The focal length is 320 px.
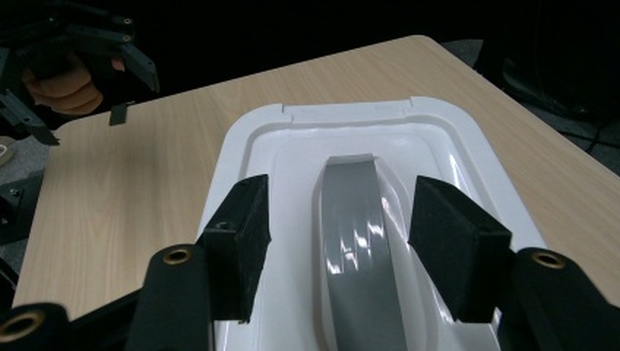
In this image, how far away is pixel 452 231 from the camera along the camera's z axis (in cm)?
8.0

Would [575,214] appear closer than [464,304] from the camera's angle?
No

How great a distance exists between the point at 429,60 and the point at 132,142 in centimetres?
45.5

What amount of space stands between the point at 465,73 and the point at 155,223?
1.536ft

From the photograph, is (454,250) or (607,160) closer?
(454,250)

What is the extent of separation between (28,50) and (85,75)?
0.171ft

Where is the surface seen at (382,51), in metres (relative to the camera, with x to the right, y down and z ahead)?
(0.121, -0.206, 0.529)

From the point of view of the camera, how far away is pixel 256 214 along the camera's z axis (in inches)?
3.34

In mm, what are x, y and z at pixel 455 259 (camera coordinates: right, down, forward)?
(36, 21, 78)

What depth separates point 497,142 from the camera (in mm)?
381

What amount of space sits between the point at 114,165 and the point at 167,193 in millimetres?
92

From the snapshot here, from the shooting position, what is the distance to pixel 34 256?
312mm

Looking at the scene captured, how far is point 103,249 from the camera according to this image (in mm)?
313

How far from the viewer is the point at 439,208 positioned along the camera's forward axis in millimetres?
87

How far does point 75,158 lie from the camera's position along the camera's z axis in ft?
1.313

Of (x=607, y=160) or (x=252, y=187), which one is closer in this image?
(x=252, y=187)

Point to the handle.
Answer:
(354,220)

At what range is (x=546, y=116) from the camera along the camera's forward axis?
1.437 metres
